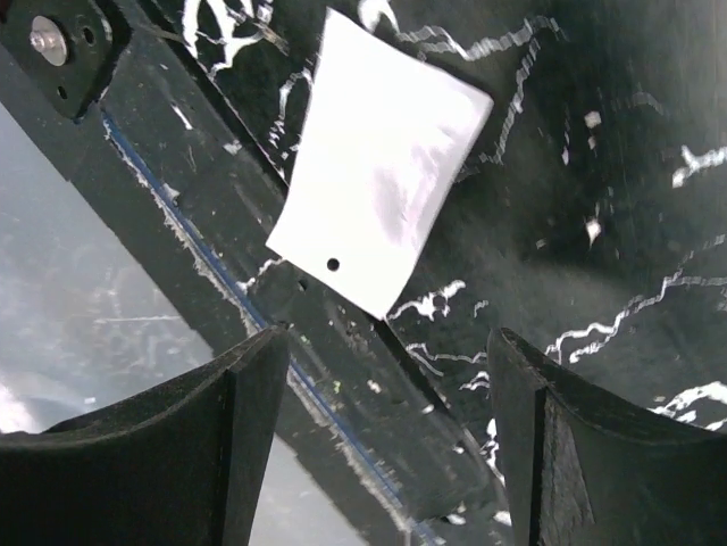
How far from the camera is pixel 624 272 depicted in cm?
15.2

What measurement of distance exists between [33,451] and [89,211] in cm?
27.6

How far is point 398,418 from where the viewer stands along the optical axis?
24.4cm

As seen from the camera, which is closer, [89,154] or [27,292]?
[89,154]

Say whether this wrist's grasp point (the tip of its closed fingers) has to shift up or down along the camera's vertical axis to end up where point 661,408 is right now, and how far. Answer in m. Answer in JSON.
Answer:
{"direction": "down", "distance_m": 0.030}

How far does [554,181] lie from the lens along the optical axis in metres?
0.151

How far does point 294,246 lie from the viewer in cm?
20.8

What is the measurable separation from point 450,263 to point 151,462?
0.133 m

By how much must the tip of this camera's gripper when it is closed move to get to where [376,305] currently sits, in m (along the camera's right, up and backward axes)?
(-0.001, 0.006, -0.051)

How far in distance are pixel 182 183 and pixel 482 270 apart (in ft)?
0.495

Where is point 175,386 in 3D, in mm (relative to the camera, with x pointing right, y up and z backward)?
(-36, -22, -100)

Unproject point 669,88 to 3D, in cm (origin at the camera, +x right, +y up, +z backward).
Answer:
(8.2, 5.0, -12.4)

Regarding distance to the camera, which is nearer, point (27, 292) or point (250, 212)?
point (250, 212)

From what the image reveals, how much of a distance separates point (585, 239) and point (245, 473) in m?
0.121

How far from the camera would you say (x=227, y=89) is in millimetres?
201

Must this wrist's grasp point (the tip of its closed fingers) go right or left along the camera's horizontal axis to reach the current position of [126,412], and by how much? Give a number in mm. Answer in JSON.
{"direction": "left", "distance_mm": 46}

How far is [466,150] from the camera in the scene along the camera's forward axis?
157 millimetres

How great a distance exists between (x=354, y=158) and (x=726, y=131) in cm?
11.5

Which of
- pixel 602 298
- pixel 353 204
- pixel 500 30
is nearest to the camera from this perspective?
pixel 500 30

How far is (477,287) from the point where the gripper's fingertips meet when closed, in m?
0.052

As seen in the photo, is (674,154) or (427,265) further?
(427,265)

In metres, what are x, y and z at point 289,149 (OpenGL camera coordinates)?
(-0.029, 0.049, -0.200)

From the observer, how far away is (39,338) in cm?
42.6

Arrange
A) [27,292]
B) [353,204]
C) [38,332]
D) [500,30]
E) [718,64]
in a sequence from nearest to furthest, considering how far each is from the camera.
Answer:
[718,64]
[500,30]
[353,204]
[27,292]
[38,332]

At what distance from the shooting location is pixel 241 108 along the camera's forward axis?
0.662 ft

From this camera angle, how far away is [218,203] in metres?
0.237

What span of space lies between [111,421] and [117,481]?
17mm
